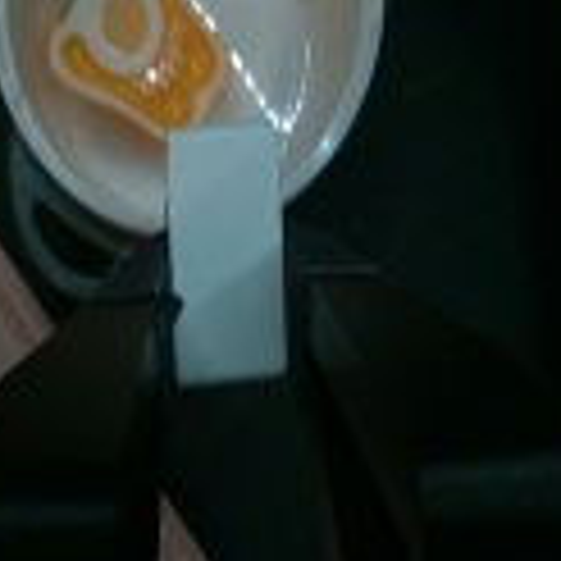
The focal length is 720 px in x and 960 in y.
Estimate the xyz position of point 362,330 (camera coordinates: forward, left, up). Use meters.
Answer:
(0.101, -0.011, -0.005)

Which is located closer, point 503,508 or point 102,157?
point 503,508

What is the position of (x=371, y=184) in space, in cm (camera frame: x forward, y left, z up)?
(27.2, -3.3, 2.7)

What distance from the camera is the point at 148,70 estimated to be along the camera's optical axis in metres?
0.237

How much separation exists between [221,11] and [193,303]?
0.157 meters

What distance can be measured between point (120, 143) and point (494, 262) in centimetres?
13.9

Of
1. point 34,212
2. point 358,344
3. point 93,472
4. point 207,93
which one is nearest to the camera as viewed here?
point 93,472

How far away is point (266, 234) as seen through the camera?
0.119 meters

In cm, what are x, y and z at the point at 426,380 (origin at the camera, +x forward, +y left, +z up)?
(9.0, -1.7, -0.9)

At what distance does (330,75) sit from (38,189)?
98mm

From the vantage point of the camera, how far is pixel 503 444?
0.263 feet

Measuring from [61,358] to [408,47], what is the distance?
215 millimetres

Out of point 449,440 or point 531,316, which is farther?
point 531,316

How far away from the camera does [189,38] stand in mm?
243

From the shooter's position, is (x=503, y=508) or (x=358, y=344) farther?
(x=358, y=344)

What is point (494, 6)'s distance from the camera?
28.5cm

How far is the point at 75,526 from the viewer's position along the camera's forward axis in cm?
7.2

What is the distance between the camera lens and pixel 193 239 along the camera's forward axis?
11.8 centimetres

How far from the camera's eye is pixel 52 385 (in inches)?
3.48

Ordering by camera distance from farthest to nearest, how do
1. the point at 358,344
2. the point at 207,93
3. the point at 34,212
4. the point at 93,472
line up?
the point at 207,93 → the point at 34,212 → the point at 358,344 → the point at 93,472

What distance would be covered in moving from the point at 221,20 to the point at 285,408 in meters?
0.106

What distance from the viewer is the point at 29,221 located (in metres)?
0.203

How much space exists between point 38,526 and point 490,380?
0.053 metres
